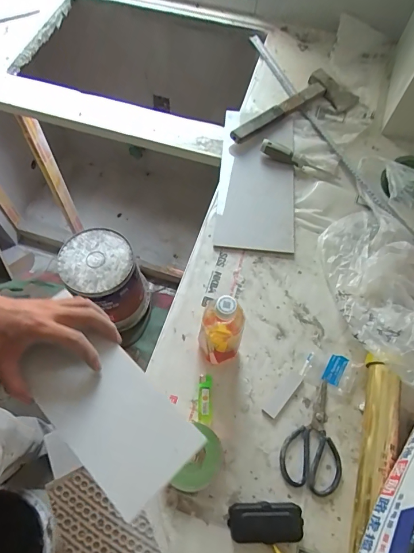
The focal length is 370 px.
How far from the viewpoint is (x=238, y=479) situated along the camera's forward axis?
1.918 ft

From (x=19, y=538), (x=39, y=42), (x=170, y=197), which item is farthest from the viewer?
(x=170, y=197)

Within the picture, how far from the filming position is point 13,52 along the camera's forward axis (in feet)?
3.466

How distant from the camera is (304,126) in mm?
974

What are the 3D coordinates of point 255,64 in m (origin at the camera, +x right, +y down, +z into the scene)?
(0.142, -0.632, 1.141)

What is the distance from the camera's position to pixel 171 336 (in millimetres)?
694

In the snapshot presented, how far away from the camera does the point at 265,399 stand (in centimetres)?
64.1

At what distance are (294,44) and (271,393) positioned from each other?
39.94 inches

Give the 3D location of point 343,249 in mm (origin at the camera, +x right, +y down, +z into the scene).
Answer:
(286, -56, 793)

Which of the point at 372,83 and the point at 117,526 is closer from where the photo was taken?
the point at 117,526

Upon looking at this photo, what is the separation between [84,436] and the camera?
451 mm

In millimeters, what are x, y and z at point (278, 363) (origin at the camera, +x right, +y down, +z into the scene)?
(130, 159, 678)

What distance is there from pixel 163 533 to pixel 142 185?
1.700 m

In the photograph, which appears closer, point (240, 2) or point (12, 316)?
point (12, 316)

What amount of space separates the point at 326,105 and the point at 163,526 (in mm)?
1027

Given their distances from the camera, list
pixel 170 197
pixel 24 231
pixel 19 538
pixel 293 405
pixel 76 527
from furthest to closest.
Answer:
1. pixel 170 197
2. pixel 24 231
3. pixel 19 538
4. pixel 293 405
5. pixel 76 527

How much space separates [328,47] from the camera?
3.723 feet

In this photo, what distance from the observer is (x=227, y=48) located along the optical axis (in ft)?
3.885

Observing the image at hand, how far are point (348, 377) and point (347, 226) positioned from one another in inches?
12.98

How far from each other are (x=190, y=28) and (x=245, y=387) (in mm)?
1132

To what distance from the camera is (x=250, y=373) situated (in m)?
0.665

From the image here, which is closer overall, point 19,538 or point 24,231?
point 19,538

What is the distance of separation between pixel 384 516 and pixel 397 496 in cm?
3.1
